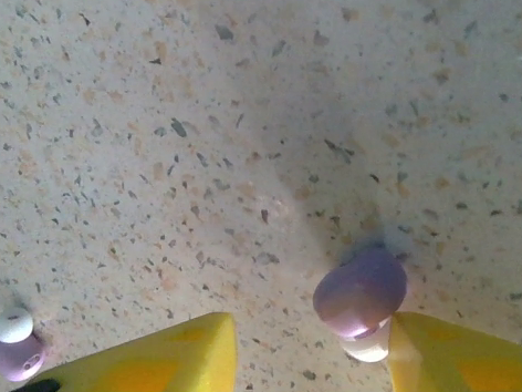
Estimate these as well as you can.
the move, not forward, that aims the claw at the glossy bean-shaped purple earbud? 1.0cm to the right, then 1.0cm up.
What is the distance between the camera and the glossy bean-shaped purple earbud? 9.1cm.
